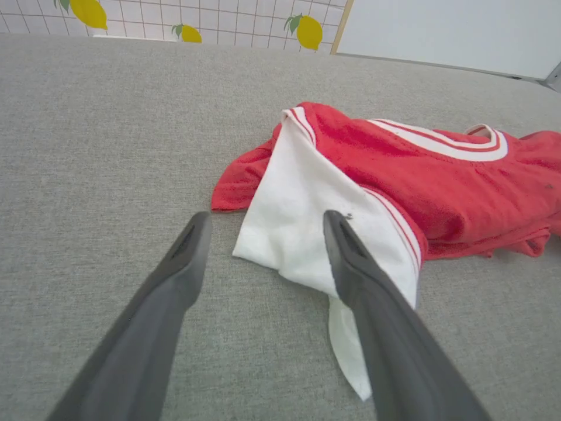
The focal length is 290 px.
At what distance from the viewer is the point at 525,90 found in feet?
1.47

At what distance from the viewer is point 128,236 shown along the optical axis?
0.16 meters

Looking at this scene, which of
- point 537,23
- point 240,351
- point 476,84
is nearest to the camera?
point 240,351

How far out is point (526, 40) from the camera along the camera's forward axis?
1173 millimetres

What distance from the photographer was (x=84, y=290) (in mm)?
142

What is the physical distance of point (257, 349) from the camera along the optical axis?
5.82 inches

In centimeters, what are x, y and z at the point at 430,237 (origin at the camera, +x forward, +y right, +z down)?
(18.7, 9.4, 1.7)

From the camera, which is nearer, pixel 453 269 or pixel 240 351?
pixel 240 351

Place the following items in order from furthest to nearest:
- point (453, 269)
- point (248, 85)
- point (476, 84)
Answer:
1. point (476, 84)
2. point (248, 85)
3. point (453, 269)

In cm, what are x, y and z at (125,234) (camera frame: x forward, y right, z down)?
(16.3, -9.2, 1.4)

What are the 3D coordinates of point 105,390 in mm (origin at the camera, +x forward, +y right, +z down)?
(51, -33, 34)

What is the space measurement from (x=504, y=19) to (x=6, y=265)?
1566mm

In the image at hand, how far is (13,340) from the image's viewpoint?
0.12 meters

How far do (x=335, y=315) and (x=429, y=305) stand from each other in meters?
0.07

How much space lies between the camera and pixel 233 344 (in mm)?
147

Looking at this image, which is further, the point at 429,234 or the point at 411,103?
the point at 411,103

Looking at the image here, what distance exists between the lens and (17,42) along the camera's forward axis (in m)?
0.26

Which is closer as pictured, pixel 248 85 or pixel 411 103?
pixel 248 85

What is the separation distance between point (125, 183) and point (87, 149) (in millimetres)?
44

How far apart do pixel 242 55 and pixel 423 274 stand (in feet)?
0.97

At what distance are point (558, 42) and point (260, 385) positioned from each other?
178.9cm

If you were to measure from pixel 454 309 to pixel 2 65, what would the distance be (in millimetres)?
419

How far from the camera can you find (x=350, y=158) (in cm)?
18.1
